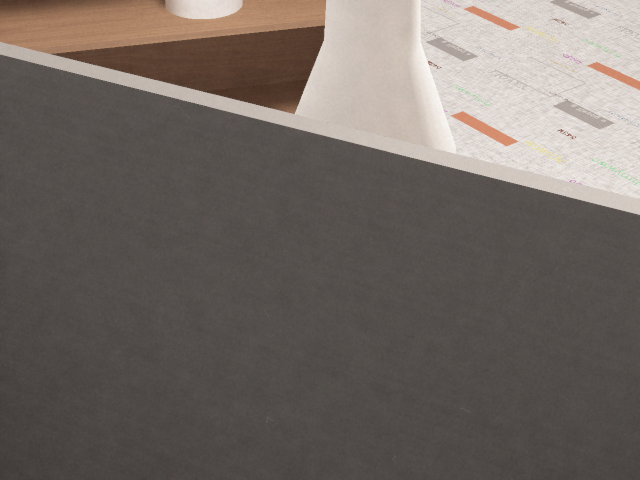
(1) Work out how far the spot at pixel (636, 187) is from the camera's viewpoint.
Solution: About 77.3 inches from the camera.
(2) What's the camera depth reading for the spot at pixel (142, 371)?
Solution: Maybe 13.1 inches.
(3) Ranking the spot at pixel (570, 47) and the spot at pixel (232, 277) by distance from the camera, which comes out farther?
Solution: The more distant is the spot at pixel (570, 47).
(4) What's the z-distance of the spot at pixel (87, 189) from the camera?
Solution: Around 12.2 inches.
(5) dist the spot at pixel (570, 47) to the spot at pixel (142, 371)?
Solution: Roughly 86.0 inches in a straight line.
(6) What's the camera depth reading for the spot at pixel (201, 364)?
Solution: Estimated at 12.6 inches.
